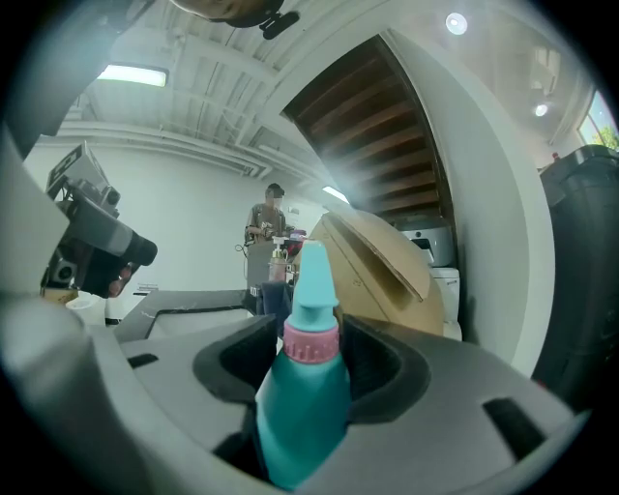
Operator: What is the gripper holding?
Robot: It is holding a teal bottle with a pink collar and a light teal nozzle.
Operator: Which one is more in the foreground, the pink collar at pixel (x=311, y=344) or the surface at (x=409, y=248)?
Robot: pink collar at pixel (x=311, y=344)
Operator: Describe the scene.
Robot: A fisheye view from a gripper shows a bottle between its jaws in a white-walled room with exposed ceiling beams and pipes. A person stands in the background, and another gripper-like device is held at the left. Cardboard, a printer-like machine and a large dark bin are on the right.
Operator: Distance of the surface at (x=333, y=368) from the lens? Report lengths in centimetres. Leave out the unit.
Robot: 6.9
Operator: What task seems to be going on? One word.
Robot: Grasping
Operator: Give the 3D distance separating the surface at (x=371, y=157) and the pink collar at pixel (x=311, y=344). Report lengths in centimetres. Leave out the unit.
Robot: 187.6
Operator: How far from the camera would you say the surface at (x=298, y=218) is? Report lengths in centimetres. Leave out the unit.
Robot: 301.1
